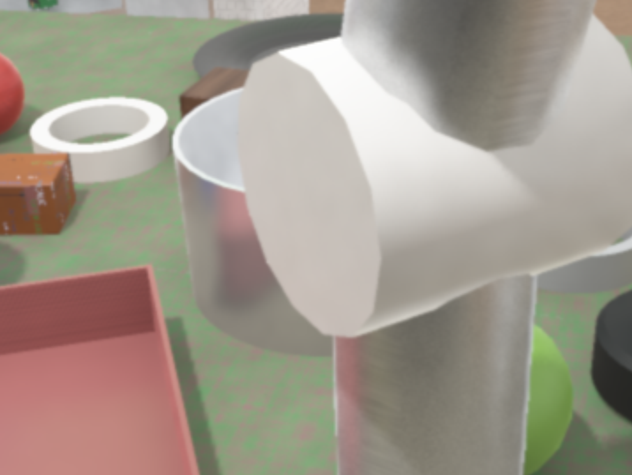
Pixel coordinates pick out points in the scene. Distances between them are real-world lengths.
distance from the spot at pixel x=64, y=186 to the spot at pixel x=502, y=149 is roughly 494 mm
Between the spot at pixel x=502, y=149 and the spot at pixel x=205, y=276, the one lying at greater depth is the spot at pixel x=205, y=276.
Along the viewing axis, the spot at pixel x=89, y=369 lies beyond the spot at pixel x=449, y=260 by 288 mm.
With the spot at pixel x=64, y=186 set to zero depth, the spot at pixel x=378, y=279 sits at -452 mm.
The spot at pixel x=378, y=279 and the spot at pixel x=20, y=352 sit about 365 mm from each other.
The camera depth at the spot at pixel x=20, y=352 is 606 mm.
